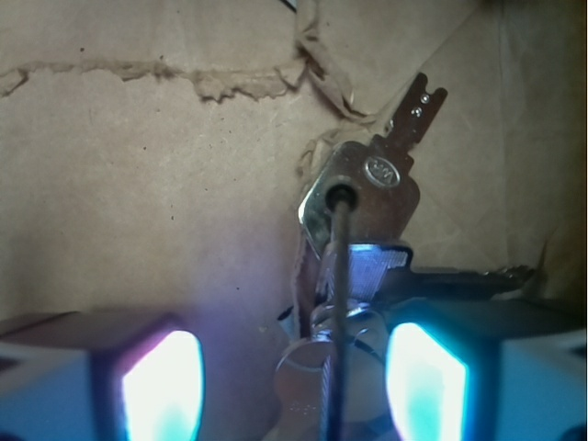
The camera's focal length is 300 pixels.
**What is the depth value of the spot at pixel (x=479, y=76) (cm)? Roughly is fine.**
Roughly 7 cm from the viewpoint.

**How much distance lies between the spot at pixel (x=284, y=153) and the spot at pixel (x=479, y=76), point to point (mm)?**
Straight line: 54 mm.

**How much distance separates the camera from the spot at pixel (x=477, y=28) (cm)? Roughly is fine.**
It's 7 cm away.

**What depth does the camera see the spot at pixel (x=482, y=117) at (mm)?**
Roughly 74 mm.

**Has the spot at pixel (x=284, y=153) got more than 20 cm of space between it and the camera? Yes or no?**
no

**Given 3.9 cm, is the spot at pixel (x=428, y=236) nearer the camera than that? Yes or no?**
no

